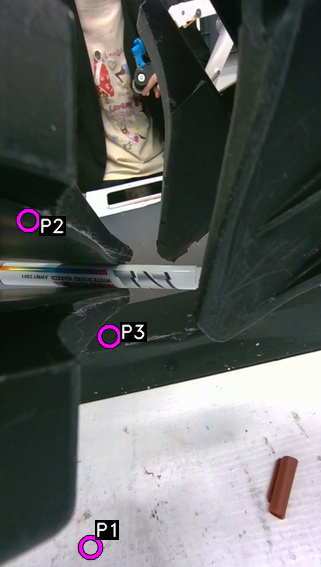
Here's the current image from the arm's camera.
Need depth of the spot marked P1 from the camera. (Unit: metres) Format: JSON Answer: {"answer_m": 0.215}
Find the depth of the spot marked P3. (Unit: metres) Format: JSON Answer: {"answer_m": 0.368}
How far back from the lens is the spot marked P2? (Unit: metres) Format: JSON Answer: {"answer_m": 0.048}
